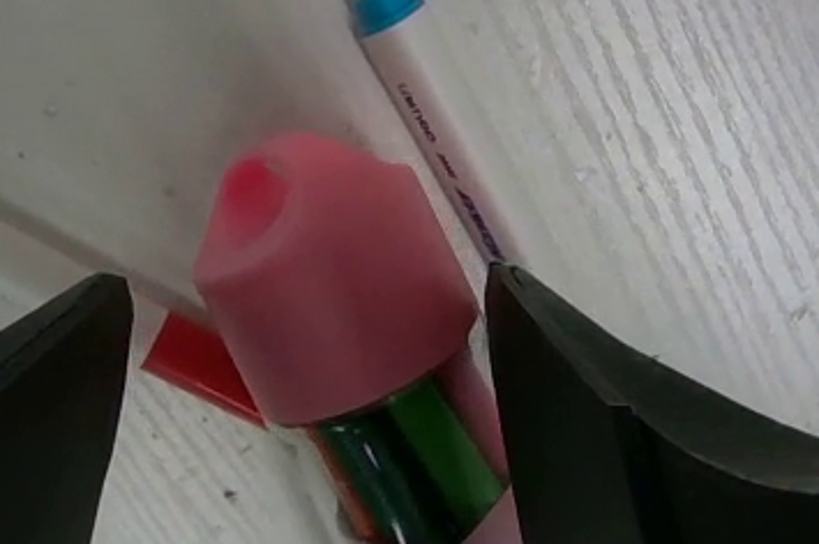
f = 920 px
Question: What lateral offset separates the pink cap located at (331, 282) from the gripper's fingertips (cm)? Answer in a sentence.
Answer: To line the gripper up with the pink cap located at (331, 282), it needs to move 0.4 cm right.

